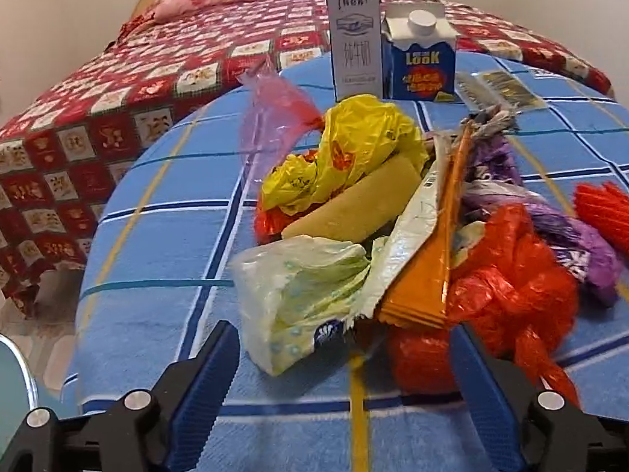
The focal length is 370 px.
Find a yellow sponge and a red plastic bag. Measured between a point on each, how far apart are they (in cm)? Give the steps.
Yellow sponge: at (367, 205), depth ≈ 20.3 cm
Red plastic bag: at (511, 289), depth ≈ 13.2 cm
Offset across the image ≈ 6.3 cm
Depth offset = 20.3 − 13.2 = 7.1 cm
Total distance = √(offset across the image² + depth offset²) = √(6.3² + 7.1²) = 9.5 cm
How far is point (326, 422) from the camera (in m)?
0.13
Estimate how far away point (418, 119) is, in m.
0.34
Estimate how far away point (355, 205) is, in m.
0.20
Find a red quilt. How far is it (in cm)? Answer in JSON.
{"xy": [36, 188], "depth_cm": 65.2}
